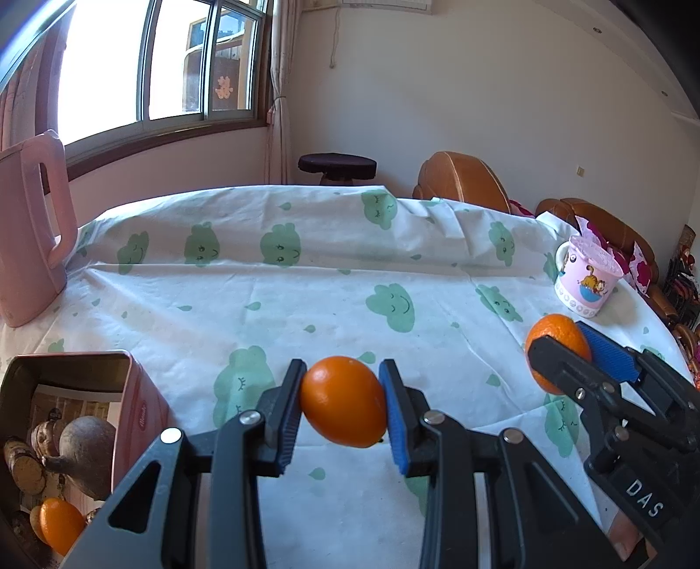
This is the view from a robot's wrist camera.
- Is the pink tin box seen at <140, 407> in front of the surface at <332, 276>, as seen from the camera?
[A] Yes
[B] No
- [A] Yes
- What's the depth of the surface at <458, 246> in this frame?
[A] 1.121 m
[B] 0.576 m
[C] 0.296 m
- [C] 0.296 m
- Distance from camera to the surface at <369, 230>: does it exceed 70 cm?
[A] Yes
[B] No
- [B] No
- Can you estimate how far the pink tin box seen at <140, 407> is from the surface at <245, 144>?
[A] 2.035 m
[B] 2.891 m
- [A] 2.035 m
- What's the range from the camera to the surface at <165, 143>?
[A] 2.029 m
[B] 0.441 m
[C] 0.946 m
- [C] 0.946 m
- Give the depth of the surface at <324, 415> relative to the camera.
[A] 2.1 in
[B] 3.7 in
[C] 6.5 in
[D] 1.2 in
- [B] 3.7 in
